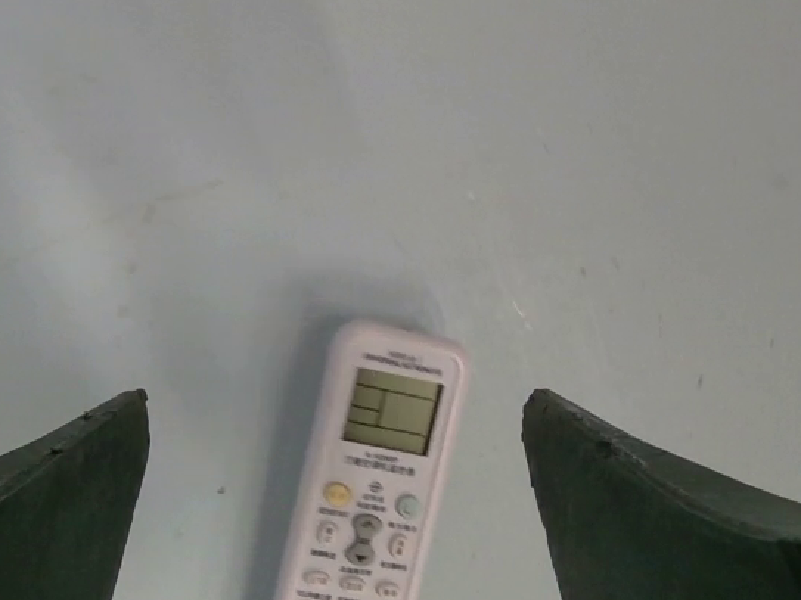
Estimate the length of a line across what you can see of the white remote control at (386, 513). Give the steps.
Actual span ~ 4.8 cm
Endpoints: (299, 494), (433, 524)
Span in the image = sqrt((433 - 299)**2 + (524 - 494)**2) = 137 px
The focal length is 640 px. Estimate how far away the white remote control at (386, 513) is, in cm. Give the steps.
Distance = focal length * actual span / span in the image = 640 * 4.8 / 137 = 22.4 cm
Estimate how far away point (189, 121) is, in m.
0.222
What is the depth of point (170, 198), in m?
0.223
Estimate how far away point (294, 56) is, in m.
0.226
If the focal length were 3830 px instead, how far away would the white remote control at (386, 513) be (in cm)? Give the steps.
Distance = focal length * actual span / span in the image = 3830 * 4.8 / 137 = 134.2 cm
